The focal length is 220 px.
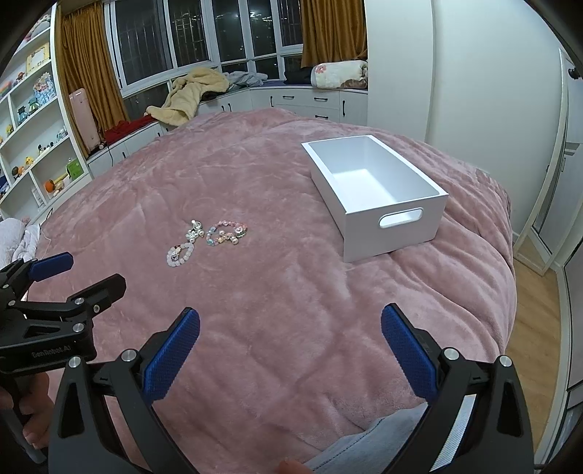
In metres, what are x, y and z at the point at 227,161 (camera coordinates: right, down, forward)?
(-0.198, -0.247, 0.636)

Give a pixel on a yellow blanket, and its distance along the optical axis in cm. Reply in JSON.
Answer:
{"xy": [193, 95], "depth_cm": 160.3}

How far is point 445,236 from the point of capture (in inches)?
13.41

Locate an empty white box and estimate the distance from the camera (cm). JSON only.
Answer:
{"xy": [375, 193], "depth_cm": 47.6}

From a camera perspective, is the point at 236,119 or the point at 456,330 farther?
the point at 236,119

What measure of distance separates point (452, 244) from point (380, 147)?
0.872 ft

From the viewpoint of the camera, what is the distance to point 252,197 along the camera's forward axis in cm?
50.7

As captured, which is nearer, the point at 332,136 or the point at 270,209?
the point at 270,209

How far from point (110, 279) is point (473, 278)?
0.433m

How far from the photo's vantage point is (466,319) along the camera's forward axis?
0.704 feet

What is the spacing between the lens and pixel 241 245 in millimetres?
406

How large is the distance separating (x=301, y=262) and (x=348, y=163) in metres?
0.326

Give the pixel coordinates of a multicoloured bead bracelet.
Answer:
(227, 232)

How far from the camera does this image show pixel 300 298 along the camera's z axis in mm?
309

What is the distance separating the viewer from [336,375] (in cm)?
21.5

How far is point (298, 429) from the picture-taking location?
0.187m

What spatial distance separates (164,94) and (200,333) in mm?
2603

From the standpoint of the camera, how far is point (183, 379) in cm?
24.2

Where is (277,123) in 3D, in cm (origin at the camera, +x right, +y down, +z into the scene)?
(-6.1, -51.0, 86.4)

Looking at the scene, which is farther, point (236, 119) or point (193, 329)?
point (236, 119)

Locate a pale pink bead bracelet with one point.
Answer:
(179, 254)
